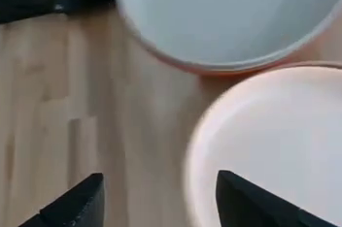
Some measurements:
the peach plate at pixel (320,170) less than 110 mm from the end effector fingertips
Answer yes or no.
no
